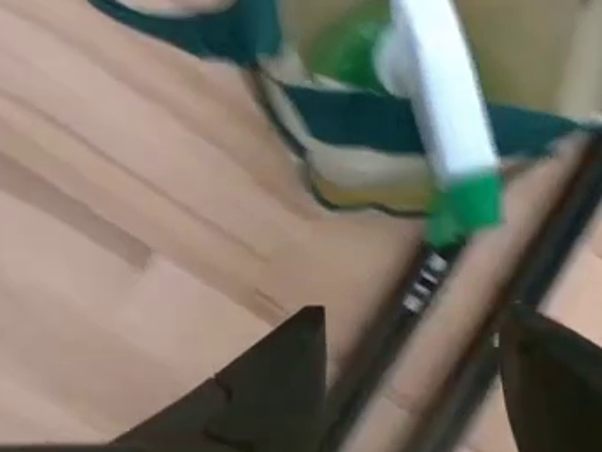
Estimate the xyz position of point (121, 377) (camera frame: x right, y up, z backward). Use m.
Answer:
(-0.093, -0.079, -0.307)

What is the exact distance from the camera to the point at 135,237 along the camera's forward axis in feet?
1.017

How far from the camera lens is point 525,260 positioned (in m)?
0.317

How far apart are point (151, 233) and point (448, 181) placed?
0.648ft

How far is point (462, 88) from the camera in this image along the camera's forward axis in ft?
0.507

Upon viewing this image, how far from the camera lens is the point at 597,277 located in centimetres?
32.2

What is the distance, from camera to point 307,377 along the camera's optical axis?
3.17 inches

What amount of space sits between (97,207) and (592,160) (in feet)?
0.910

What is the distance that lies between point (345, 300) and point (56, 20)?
213mm

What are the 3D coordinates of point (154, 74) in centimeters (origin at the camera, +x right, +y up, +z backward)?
(-7.7, 8.1, -31.4)

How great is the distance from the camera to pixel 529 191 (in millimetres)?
319

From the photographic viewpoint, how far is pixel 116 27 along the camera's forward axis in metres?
0.314

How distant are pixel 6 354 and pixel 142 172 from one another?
4.52 inches

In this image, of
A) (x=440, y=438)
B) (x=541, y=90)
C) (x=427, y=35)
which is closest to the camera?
(x=427, y=35)

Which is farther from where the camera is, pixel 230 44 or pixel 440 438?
pixel 440 438

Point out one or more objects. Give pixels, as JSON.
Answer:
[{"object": "translucent green watering vessel", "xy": [354, 46]}]

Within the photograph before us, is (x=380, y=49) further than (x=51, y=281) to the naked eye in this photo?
No

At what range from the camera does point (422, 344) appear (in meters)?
0.307
